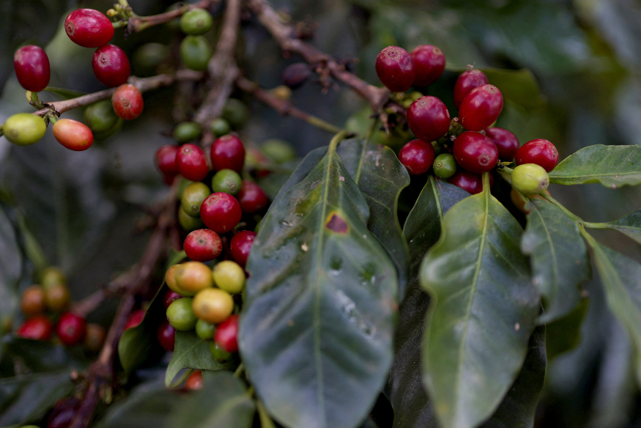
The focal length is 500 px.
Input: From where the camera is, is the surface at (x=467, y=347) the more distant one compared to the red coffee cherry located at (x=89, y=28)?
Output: no
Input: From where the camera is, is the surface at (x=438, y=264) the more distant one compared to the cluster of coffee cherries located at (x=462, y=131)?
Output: no
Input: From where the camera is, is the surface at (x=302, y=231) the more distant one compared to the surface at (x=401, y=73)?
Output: no
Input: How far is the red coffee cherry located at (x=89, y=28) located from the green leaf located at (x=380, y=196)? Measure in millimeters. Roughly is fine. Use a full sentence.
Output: The Euclidean distance from the red coffee cherry located at (x=89, y=28) to the green leaf located at (x=380, y=196) measures 104 mm.
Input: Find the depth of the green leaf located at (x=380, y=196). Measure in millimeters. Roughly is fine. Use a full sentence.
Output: The green leaf located at (x=380, y=196) sits 152 mm from the camera.
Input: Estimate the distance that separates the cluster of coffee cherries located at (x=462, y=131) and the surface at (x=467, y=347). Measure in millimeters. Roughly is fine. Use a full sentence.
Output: As the crow flies, the cluster of coffee cherries located at (x=462, y=131) to the surface at (x=467, y=347) is 73 mm.
